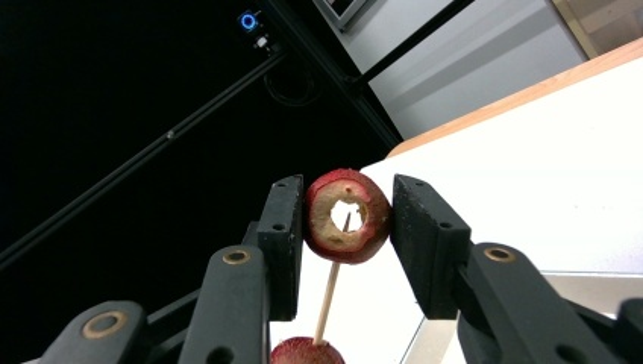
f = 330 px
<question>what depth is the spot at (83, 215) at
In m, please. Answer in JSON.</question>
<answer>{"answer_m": 1.019}</answer>
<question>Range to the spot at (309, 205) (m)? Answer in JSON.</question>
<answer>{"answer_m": 0.097}</answer>
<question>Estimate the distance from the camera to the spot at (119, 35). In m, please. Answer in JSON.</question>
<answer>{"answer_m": 1.181}</answer>
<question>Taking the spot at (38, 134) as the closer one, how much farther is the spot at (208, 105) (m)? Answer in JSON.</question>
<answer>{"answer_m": 0.261}</answer>
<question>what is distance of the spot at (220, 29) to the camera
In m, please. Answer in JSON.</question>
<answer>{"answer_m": 1.397}</answer>
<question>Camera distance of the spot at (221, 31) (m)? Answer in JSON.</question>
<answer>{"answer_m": 1.401}</answer>
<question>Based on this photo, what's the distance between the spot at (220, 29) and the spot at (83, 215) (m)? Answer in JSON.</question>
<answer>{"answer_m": 0.899}</answer>
